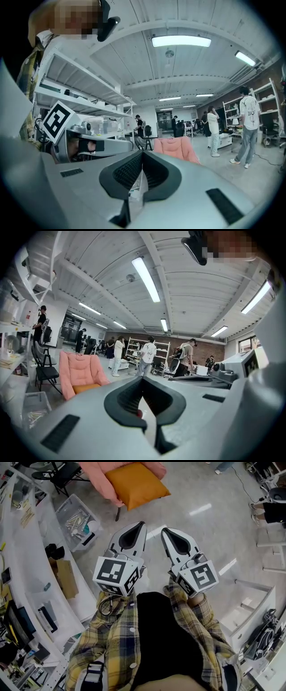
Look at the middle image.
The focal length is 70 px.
Question: Which of the cushion at (86, 387) and the point at (146, 361) is the camera farther from?
Answer: My answer is the point at (146, 361).

Question: How far back from the lens is the point at (89, 365)?
Answer: 0.9 m from the camera.

Question: how far away is the cushion at (86, 387) from the point at (129, 288)
Answer: Somewhere around 2.6 m.

Question: how far away is the point at (137, 322) from the camera in this shot
Answer: Roughly 4.0 m.

Question: Between the point at (89, 365) and the point at (86, 307), what's the distance?
Answer: About 3.1 m, straight-line.

Question: Looking at this photo, is the point at (86, 307) farther from the camera than the point at (162, 298)? Answer yes or no.
Answer: Yes.

Question: What's the depth of the point at (133, 288) in this frame?
Answer: It's roughly 1.7 m from the lens.

